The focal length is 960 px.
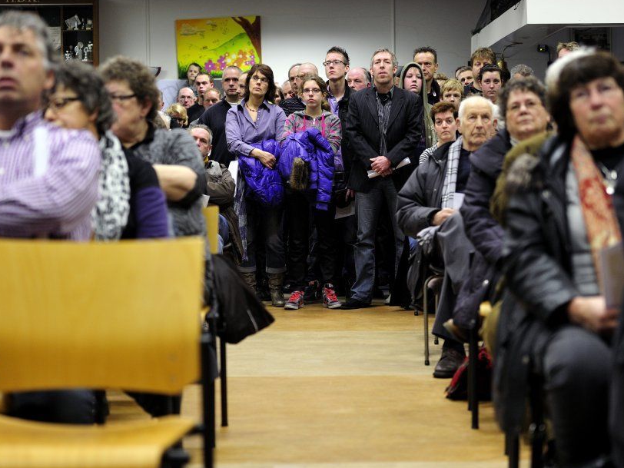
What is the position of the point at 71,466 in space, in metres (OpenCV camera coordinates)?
(-0.44, 0.43, 1.75)

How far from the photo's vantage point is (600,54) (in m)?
2.64

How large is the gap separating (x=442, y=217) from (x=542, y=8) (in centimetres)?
595

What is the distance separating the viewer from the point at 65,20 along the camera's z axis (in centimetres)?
1276

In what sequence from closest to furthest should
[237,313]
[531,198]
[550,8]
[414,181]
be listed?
[531,198], [237,313], [414,181], [550,8]

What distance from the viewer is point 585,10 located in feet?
32.0

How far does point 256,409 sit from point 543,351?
1967 mm

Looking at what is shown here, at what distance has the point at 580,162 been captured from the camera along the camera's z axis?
8.19ft

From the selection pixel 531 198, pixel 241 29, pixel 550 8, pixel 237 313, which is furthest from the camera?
pixel 241 29

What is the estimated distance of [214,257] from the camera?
360 cm

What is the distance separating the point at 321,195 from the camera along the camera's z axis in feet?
23.7

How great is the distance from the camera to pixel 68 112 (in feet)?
9.22

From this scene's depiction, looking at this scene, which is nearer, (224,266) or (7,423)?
(7,423)

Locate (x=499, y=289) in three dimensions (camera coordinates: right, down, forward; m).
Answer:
(0.58, 0.17, 2.97)

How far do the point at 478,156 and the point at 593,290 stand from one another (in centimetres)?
133

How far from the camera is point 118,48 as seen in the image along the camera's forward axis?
43.3 feet

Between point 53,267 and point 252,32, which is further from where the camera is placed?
point 252,32

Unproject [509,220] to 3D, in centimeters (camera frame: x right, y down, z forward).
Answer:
(52, -4, 252)

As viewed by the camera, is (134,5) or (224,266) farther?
(134,5)

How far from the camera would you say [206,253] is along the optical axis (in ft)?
11.4

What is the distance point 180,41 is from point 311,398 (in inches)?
379

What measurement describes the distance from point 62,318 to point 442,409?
239 centimetres

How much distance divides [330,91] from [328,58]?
31 cm
